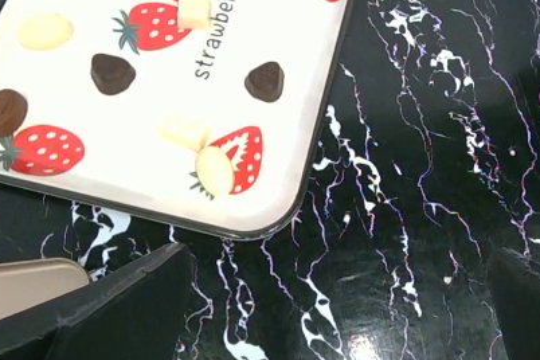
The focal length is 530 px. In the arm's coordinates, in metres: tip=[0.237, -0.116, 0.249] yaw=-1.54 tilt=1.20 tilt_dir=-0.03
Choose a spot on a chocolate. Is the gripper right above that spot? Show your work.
Chocolate: at (3, 113)
Where the gripper would land: (293, 331)
Error right in the picture: about -0.216 m
Error up in the picture: about 0.148 m
Picture right, in the arm's axes = (cos(yaw), sin(yaw)) = (cos(-1.54), sin(-1.54)) = (0.031, -1.000)
Picture up, in the arm's axes = (-sin(yaw), cos(yaw)) = (1.000, 0.031)
Move = error right * picture right + error up * picture up = -0.216 * (0.031, -1.000) + 0.148 * (1.000, 0.031) = (0.141, 0.221) m
Goal = tip + move = (0.237, -0.116) + (0.141, 0.221) = (0.378, 0.105) m
Length of the move = sqrt(0.141^2 + 0.221^2) = 0.262 m
Lined up (within 0.02 m)? 0.262 >= 0.02, so no
